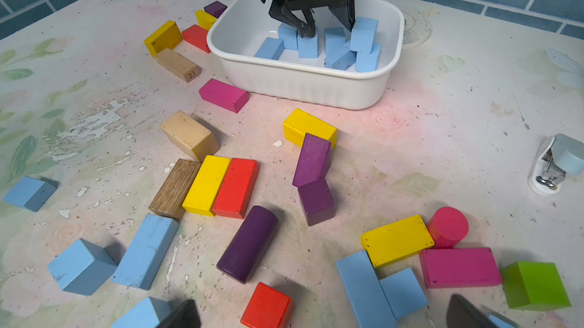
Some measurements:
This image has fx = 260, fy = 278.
Prompt: Project the centers of the yellow block @ column 396, row 240 and the blue block @ column 136, row 271 onto the image's horizontal axis. Which end of the resulting interval, left or right, comes from the yellow block @ column 396, row 240?
Response: right

Prompt: To pass between the blue block @ column 136, row 271 and the yellow block @ column 396, row 240 without going around either, which side of the yellow block @ column 396, row 240 should the fingers skim past, right or left?
Response: left

